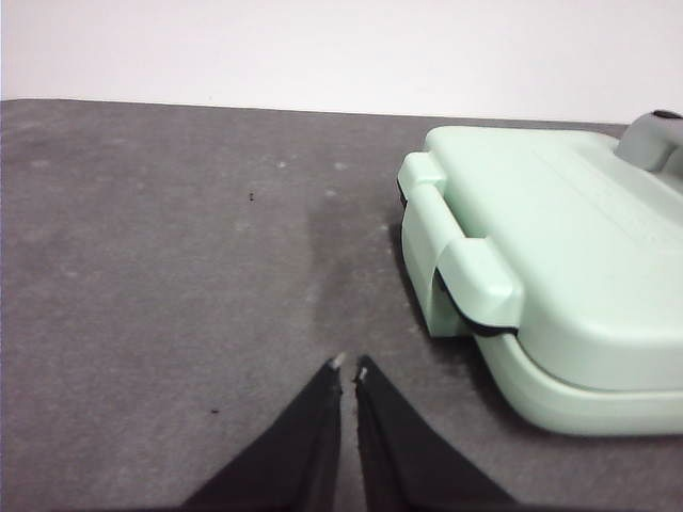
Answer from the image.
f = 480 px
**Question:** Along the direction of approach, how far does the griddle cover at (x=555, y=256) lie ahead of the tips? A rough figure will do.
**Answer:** About 5 inches

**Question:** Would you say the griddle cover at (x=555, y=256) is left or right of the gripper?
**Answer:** Right

